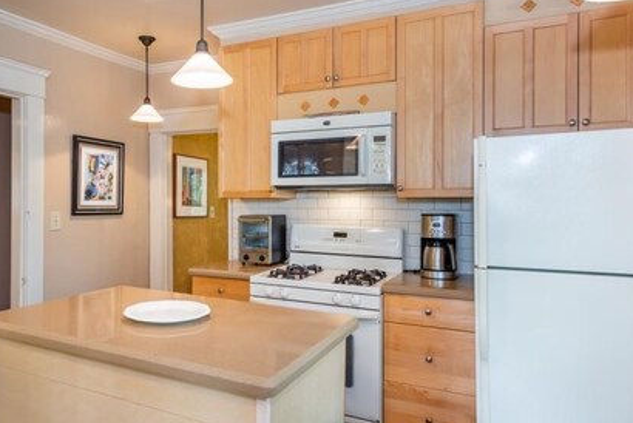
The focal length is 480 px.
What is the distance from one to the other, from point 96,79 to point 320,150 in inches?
76.9

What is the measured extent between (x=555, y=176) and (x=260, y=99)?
1.83 meters

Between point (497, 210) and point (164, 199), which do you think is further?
point (164, 199)

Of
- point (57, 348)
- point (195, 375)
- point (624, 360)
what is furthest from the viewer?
point (624, 360)

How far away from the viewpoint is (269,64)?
3.14 metres

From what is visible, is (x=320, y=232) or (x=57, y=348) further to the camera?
(x=320, y=232)

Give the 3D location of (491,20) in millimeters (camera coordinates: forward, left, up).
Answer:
(2716, -923, 1026)

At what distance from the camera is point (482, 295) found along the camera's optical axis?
2.13 meters

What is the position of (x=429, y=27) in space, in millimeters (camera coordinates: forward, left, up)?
(2779, -618, 1031)

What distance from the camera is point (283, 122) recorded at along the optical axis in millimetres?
2997

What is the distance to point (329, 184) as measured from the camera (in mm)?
2870

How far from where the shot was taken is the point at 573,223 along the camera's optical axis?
1.98m

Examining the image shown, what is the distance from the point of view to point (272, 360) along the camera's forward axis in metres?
1.23

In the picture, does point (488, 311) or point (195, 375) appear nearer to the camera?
point (195, 375)

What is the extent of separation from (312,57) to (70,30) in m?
1.71

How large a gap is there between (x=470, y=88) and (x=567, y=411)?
5.23 feet

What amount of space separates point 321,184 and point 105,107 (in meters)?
1.96

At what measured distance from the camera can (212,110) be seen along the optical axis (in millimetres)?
3861

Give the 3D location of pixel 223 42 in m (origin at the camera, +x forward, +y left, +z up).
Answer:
(3.36, 0.67, 1.20)

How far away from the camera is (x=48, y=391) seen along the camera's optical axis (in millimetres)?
1432

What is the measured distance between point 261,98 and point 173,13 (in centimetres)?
76

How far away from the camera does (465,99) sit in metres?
2.72

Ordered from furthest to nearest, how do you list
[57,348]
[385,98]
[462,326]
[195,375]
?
[385,98] → [462,326] → [57,348] → [195,375]
